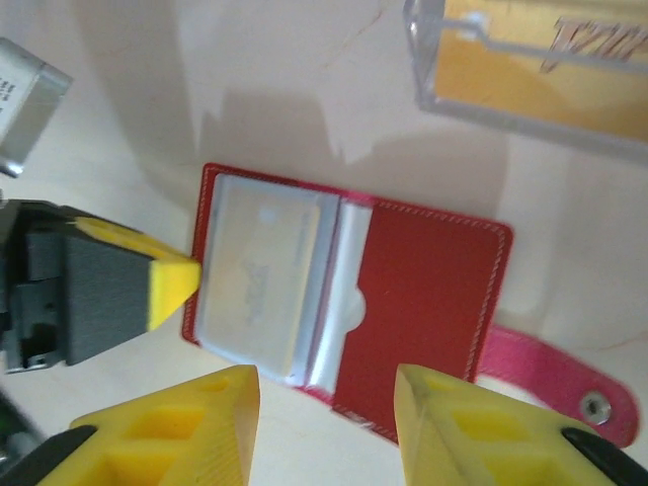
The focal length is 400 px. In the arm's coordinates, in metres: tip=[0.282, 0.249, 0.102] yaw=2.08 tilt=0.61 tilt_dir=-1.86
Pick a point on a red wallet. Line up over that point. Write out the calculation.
Red wallet: pixel (432, 265)
Spot straight below the gripper: (412, 317)
Error right in the image ~ 0.008 m
Error up in the image ~ 0.022 m
Image right, in the arm's axes = (cos(yaw), sin(yaw)) = (cos(2.08), sin(2.08)) = (-0.487, 0.873)
Image up, in the arm's axes = (-sin(yaw), cos(yaw)) = (-0.873, -0.487)
Move = error right * image right + error up * image up = 0.008 * (-0.487, 0.873) + 0.022 * (-0.873, -0.487) = (-0.023, -0.004) m
Target = tip + move = (0.282, 0.249) + (-0.023, -0.004) = (0.259, 0.245) m
Length of the move = sqrt((-0.023)**2 + (-0.004)**2) = 0.023 m
Lined up before the move (within 0.02 m)? 0.023 >= 0.02, so no
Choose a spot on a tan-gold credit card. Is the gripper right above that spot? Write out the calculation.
Tan-gold credit card: pixel (266, 225)
Spot straight below the gripper: (412, 317)
Error right in the image ~ -0.070 m
Error up in the image ~ 0.039 m
Image right, in the arm's axes = (cos(yaw), sin(yaw)) = (cos(2.08), sin(2.08)) = (-0.487, 0.873)
Image up, in the arm's axes = (-sin(yaw), cos(yaw)) = (-0.873, -0.487)
Move = error right * image right + error up * image up = -0.070 * (-0.487, 0.873) + 0.039 * (-0.873, -0.487) = (0.000, -0.080) m
Target = tip + move = (0.282, 0.249) + (0.000, -0.080) = (0.282, 0.169) m
Length of the move = sqrt(0.000**2 + (-0.080)**2) = 0.080 m
Lined up (within 0.02 m)? 0.080 >= 0.02, so no
